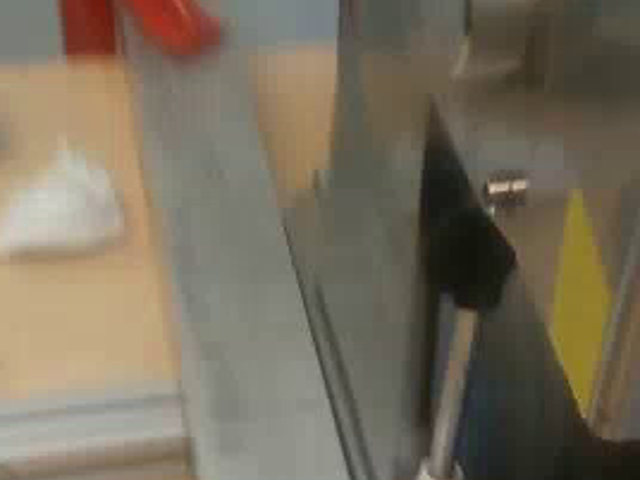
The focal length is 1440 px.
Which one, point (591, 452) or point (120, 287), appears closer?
point (591, 452)

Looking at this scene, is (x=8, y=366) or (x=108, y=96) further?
(x=108, y=96)

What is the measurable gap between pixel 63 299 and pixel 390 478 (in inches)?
8.37

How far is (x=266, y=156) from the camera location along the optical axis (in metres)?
0.612

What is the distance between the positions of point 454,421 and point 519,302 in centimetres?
4.9

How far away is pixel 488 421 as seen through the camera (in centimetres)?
43.9

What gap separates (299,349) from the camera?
528mm

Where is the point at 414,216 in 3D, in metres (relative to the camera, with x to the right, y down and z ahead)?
(0.025, -0.006, 0.390)

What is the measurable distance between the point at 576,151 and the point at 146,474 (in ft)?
1.016

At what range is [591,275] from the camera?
0.269 metres

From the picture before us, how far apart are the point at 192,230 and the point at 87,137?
0.141m

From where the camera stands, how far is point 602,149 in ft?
0.844

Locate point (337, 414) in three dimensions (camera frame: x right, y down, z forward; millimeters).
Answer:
(6, 61, 505)

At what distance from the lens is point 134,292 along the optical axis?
2.030ft

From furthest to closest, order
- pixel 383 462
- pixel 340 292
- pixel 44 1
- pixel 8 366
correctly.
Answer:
pixel 44 1 → pixel 8 366 → pixel 340 292 → pixel 383 462

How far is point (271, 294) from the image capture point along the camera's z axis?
55.0cm

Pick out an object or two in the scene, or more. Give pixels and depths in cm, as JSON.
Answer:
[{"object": "table", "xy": [82, 342], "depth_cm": 59.7}, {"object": "aluminium rail", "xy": [225, 366], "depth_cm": 52.2}, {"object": "steam wand", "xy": [452, 390], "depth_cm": 41.5}]

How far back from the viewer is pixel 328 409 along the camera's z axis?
50.7 cm
